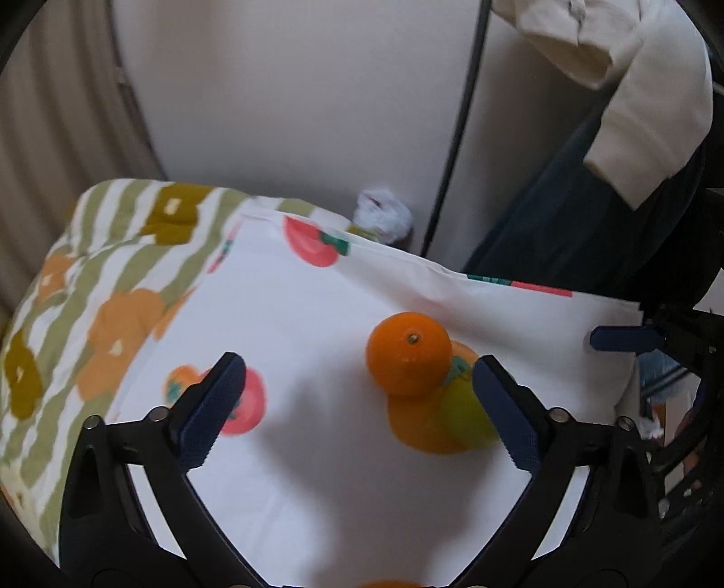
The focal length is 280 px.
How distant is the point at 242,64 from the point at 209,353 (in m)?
0.729

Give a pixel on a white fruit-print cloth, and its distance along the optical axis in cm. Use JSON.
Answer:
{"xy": [317, 452], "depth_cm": 15.9}

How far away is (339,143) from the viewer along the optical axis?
0.660 metres

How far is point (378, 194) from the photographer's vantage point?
735 mm

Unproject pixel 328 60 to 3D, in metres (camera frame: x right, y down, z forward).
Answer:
(-0.070, -0.490, 0.487)

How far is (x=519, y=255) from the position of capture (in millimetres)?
377

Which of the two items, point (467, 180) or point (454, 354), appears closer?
point (454, 354)

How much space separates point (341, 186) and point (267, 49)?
17.62 inches

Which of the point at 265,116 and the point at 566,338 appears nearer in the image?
the point at 566,338

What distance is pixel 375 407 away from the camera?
18.0 centimetres

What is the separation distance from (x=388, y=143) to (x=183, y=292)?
0.561m

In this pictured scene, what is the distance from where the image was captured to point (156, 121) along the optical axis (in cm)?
74.6

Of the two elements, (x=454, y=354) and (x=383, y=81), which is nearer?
(x=454, y=354)

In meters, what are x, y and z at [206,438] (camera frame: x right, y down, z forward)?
(-0.051, 0.054, 0.071)

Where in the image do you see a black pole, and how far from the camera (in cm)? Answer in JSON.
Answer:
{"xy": [457, 131], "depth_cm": 38.3}

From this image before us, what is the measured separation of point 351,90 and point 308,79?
0.113 meters

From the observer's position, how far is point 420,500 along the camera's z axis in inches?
5.38

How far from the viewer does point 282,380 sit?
19.2 centimetres

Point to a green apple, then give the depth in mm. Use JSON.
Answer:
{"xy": [462, 414], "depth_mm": 141}

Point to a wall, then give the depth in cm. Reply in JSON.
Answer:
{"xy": [294, 100], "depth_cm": 59.2}

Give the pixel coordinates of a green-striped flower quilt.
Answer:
(104, 290)

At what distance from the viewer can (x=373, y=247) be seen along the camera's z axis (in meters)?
0.211

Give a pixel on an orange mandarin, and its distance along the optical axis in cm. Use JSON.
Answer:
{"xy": [408, 352], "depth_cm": 16.1}
